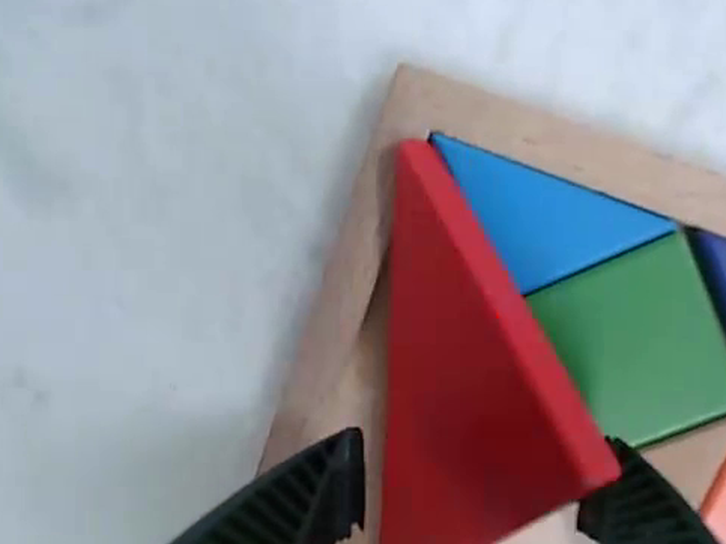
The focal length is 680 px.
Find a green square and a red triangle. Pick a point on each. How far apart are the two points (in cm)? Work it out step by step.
Green square: pixel (633, 328), depth: about 12.4 cm
Red triangle: pixel (496, 444), depth: about 10.5 cm
Gap in the image plane: about 3.3 cm
Depth gap = 12.4 - 10.5 = 1.9 cm
Straight-line distance = sqrt(gap in the image plane^2 + depth gap^2) = sqrt(3.3^2 + 1.9^2) = 3.8 cm
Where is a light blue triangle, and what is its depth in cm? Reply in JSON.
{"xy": [549, 226], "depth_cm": 12.2}
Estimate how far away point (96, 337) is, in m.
0.146
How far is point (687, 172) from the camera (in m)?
0.119
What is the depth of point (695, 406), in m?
0.126
